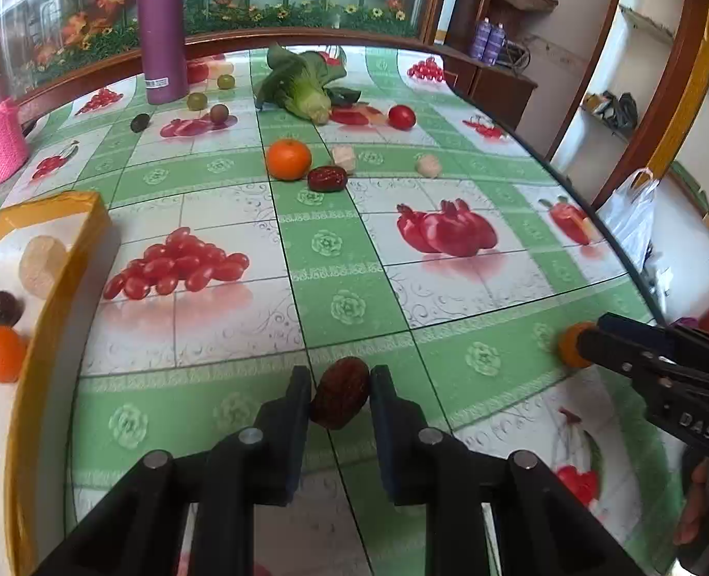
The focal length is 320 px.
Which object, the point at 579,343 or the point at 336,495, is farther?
the point at 579,343

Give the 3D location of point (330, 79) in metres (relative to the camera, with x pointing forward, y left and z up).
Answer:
(0.323, 0.025, 0.252)

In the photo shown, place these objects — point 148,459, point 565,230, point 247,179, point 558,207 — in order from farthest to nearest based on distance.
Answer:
point 558,207, point 565,230, point 247,179, point 148,459

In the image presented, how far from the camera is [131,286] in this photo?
0.156 metres

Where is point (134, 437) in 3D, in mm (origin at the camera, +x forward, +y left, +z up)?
(110, 102, -70)

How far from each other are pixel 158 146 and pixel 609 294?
0.463 metres

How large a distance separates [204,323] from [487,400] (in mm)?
157

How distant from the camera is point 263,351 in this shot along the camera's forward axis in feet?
0.494

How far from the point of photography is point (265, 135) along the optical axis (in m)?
0.277

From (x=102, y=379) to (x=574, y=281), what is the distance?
345mm

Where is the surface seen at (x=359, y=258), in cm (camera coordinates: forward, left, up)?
(19.9, -0.3, 1.9)

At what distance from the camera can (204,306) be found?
0.159m

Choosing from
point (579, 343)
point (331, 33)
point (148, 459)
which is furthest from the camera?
point (331, 33)

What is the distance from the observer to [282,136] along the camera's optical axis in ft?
0.919

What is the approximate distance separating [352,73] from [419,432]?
0.535m

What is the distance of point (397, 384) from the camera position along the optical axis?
0.501 feet

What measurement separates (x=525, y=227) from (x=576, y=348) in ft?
0.457

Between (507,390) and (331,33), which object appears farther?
(331,33)

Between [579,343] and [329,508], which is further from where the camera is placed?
[579,343]

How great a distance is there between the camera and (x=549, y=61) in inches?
39.81

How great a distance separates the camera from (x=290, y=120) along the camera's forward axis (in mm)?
306

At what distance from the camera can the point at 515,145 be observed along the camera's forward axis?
37.6cm

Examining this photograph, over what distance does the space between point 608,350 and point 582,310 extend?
0.095 metres
